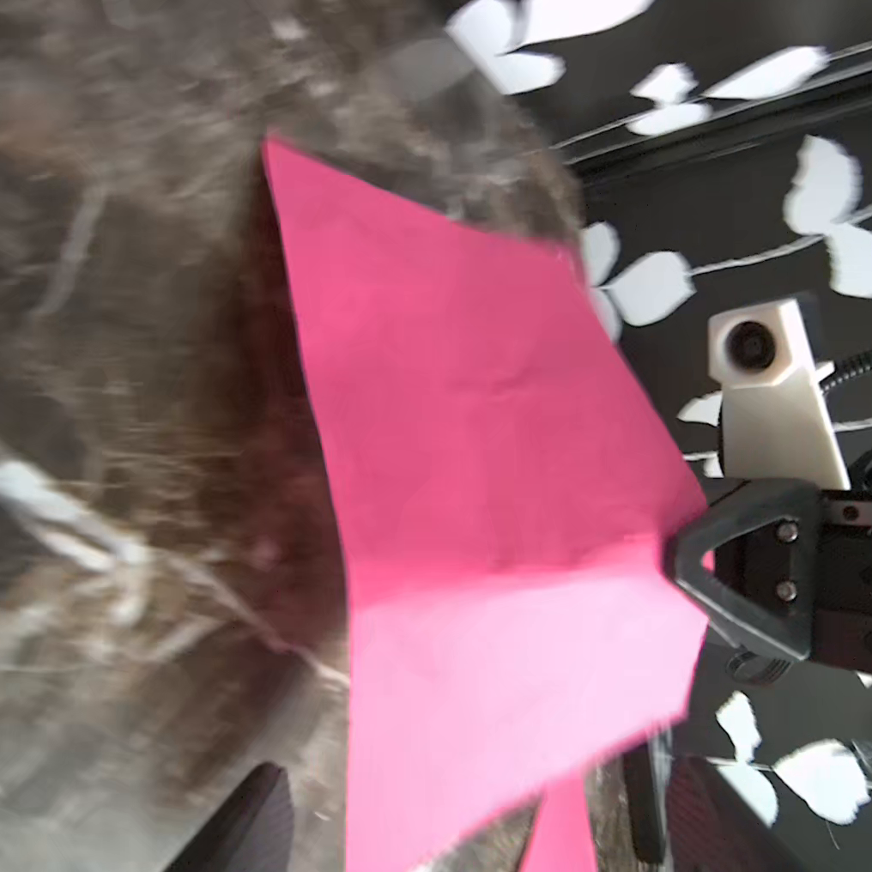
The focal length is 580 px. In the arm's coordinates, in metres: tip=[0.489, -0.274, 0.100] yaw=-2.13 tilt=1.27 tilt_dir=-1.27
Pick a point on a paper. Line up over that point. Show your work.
Paper: pixel (581, 622)
Going straight down, the gripper lands at: (142, 755)
Error right in the image ~ 0.080 m
Error up in the image ~ 0.029 m
Image right, in the arm's axes = (cos(yaw), sin(yaw)) = (cos(-2.13), sin(-2.13)) = (-0.531, -0.848)
Image up, in the arm's axes = (-sin(yaw), cos(yaw)) = (0.848, -0.531)
Move = error right * image right + error up * image up = 0.080 * (-0.531, -0.848) + 0.029 * (0.848, -0.531) = (-0.018, -0.083) m
Goal = tip + move = (0.489, -0.274) + (-0.018, -0.083) = (0.471, -0.357) m
Length of the move = sqrt((-0.018)**2 + (-0.083)**2) = 0.085 m
Lined up already (within 0.02 m)? 0.085 >= 0.02, so no
